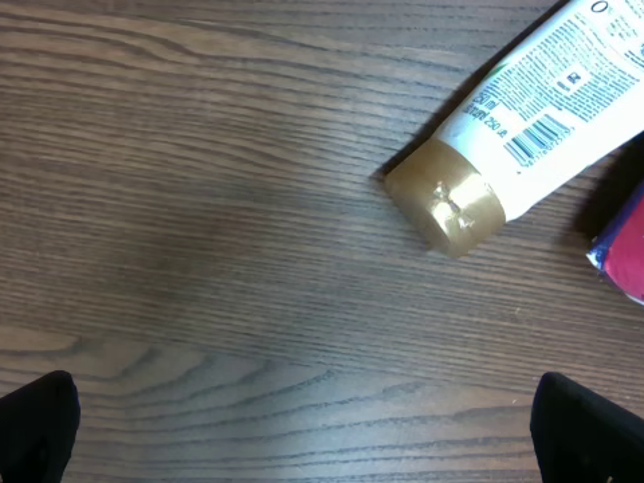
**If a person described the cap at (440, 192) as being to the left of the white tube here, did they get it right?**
Yes

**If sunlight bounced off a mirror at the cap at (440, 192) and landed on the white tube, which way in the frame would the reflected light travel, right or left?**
Right

